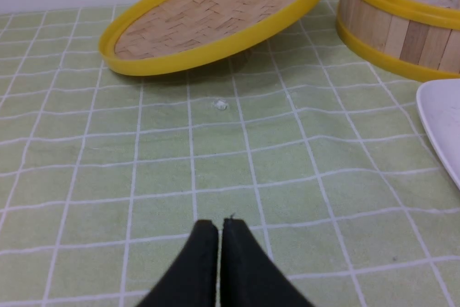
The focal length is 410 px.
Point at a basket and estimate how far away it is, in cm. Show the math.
Pixel: (430, 42)
Edge pixels: (409, 78), (428, 5)
Size in pixels = √((428 − 409)² + (78 − 5)²) = 75 px
True size ≈ 7.1 cm
Depth = focal length × true size / size in pixels = 410 × 7.1 / 75 = 38.8 cm
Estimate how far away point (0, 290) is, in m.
0.264
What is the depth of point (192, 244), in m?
0.098
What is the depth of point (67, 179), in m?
0.336
